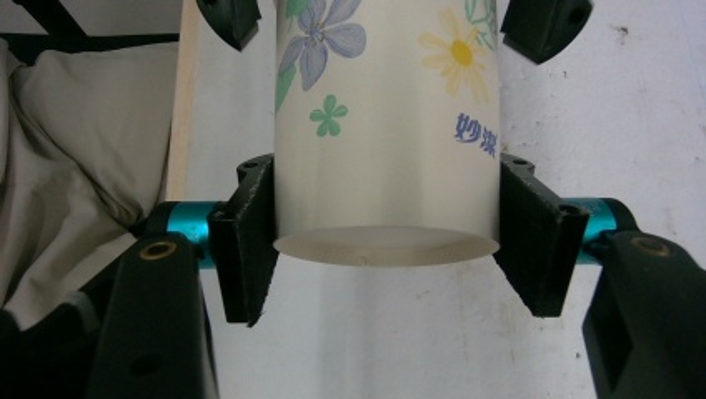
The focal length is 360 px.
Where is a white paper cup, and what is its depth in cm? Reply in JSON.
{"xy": [388, 138], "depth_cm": 6.6}
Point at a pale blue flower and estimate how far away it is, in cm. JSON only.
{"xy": [333, 37], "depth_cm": 7.1}
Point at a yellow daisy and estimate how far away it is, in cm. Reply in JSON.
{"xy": [460, 50], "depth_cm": 7.1}
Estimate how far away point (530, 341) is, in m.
0.180
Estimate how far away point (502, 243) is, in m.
0.089
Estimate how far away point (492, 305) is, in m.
0.184
